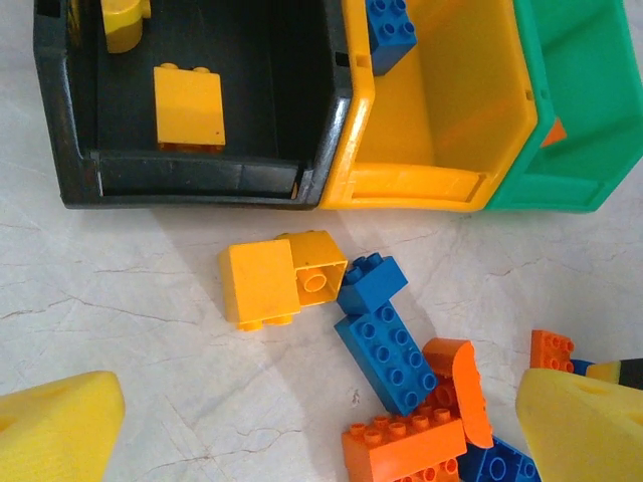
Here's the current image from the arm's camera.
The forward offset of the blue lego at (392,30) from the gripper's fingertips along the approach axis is 21 centimeters.
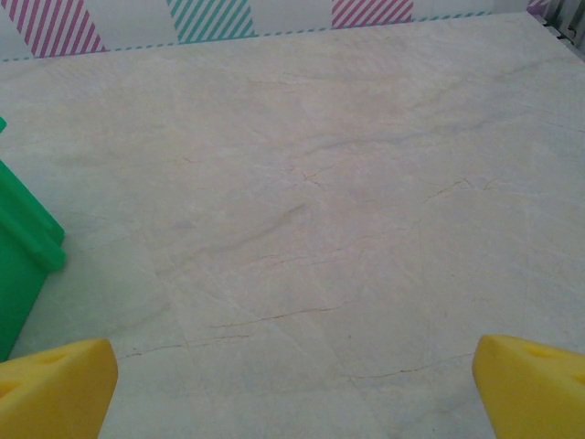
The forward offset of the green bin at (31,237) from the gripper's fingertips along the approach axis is 9 centimeters.
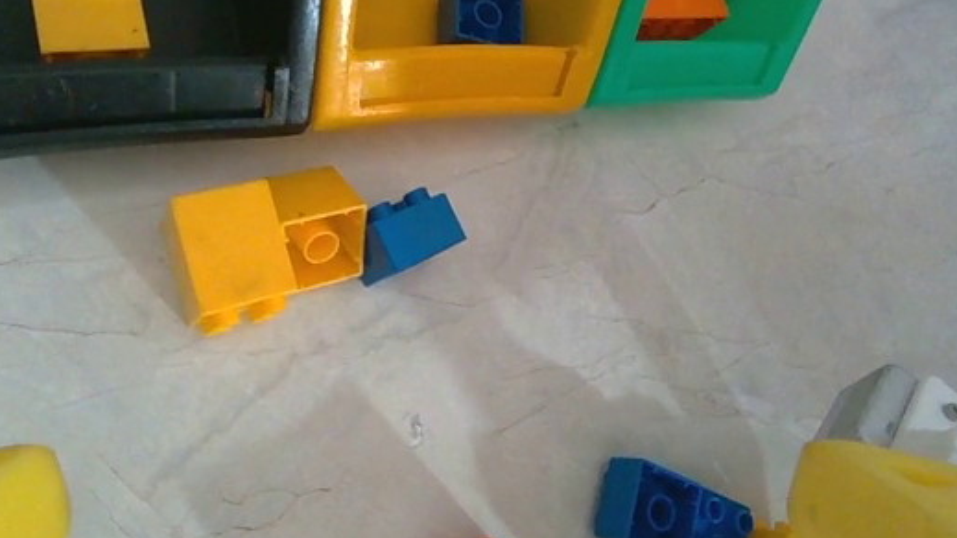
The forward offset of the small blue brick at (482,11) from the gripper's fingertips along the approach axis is 25 centimeters.
